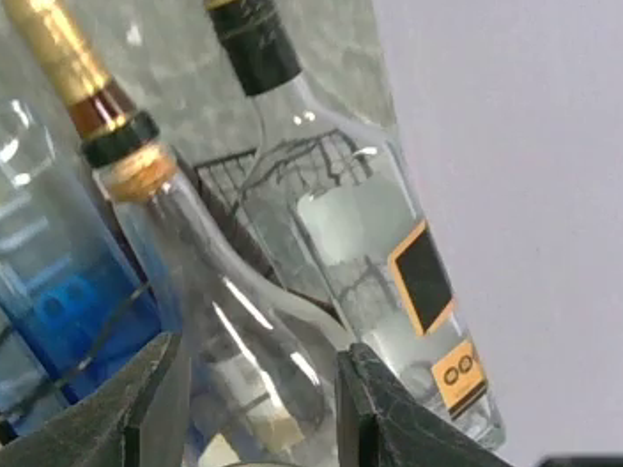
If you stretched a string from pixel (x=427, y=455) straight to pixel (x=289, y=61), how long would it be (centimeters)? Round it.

28 centimetres

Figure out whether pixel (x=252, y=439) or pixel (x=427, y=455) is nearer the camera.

Pixel (x=427, y=455)

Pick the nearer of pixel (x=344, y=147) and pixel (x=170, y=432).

Pixel (x=170, y=432)

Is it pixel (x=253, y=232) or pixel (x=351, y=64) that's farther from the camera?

Pixel (x=351, y=64)

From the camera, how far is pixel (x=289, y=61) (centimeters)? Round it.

34 centimetres

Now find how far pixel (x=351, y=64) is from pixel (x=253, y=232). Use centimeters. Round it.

33 centimetres

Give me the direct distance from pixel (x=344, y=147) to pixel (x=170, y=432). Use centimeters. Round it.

23 centimetres

